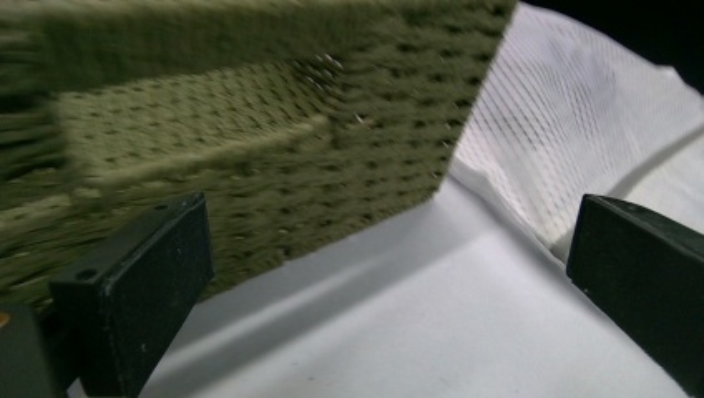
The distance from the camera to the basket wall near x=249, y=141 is 125 mm.
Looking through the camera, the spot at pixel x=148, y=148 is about 220 mm away.
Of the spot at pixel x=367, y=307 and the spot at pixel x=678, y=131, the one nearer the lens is the spot at pixel x=367, y=307.
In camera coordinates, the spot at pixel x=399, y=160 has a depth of 179 mm.
